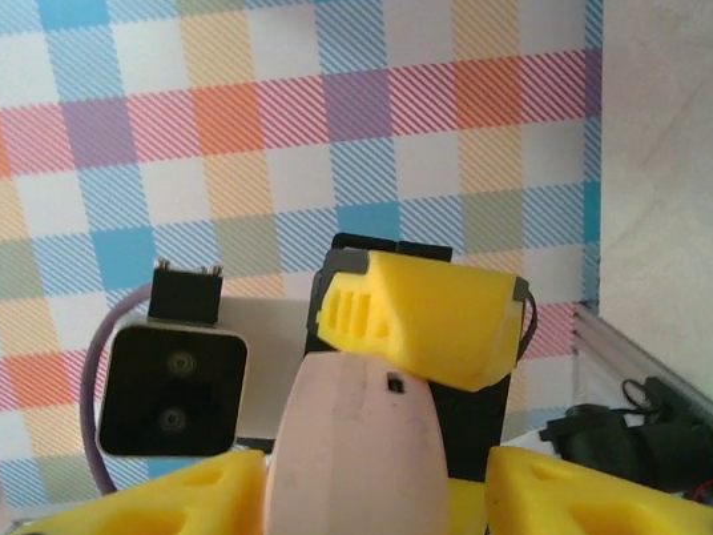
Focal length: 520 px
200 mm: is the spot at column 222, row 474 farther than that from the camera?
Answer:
No.
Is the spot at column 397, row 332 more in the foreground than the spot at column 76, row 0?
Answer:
Yes.
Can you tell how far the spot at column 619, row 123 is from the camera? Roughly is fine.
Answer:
It's 588 mm away.
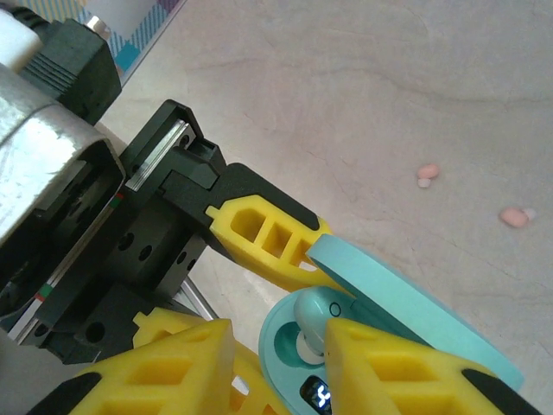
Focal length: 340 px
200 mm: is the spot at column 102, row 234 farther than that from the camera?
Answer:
No.
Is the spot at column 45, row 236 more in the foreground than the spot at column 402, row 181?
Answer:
Yes.
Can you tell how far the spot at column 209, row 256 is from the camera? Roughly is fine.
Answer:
It's 450 mm away.
